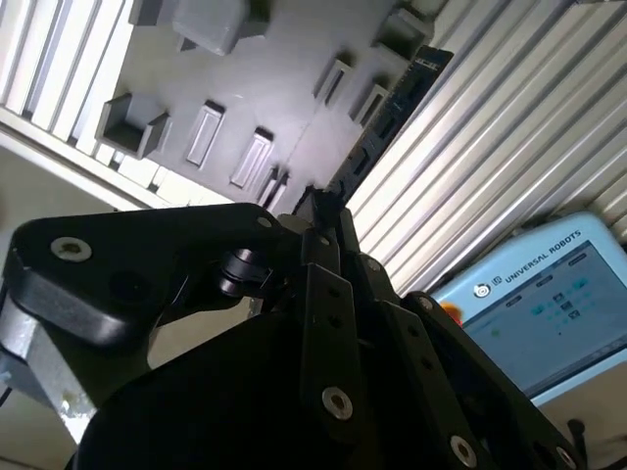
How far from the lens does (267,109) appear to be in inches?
12.98

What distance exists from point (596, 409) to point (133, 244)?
2.377 meters

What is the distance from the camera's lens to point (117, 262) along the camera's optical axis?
0.073m

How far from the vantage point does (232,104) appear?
32.8 cm

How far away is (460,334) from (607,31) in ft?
1.098

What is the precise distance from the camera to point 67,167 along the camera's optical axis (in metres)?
0.363

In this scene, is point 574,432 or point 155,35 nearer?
point 155,35

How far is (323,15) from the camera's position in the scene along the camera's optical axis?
29.8 centimetres

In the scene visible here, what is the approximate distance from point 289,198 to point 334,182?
206 mm

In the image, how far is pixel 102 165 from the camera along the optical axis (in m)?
0.364

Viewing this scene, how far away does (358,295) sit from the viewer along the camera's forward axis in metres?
0.112

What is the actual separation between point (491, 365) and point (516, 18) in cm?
31.1

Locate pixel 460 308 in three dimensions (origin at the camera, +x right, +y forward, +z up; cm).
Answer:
(15.4, 40.1, -7.8)

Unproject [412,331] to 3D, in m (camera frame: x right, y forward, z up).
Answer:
(0.024, 0.092, -0.023)

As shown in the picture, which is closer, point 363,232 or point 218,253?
point 218,253

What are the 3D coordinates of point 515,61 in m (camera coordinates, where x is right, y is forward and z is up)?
(0.168, 0.316, 0.143)

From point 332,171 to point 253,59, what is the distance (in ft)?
0.381

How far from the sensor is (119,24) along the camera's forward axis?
1.001 ft

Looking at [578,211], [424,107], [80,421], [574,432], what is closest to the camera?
[80,421]

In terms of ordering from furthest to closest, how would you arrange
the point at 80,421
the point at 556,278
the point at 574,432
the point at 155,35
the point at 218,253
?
the point at 574,432 > the point at 556,278 > the point at 155,35 > the point at 218,253 > the point at 80,421

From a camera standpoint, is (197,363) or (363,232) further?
(363,232)

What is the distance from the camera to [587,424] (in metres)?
1.869

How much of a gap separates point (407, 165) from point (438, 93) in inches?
2.66
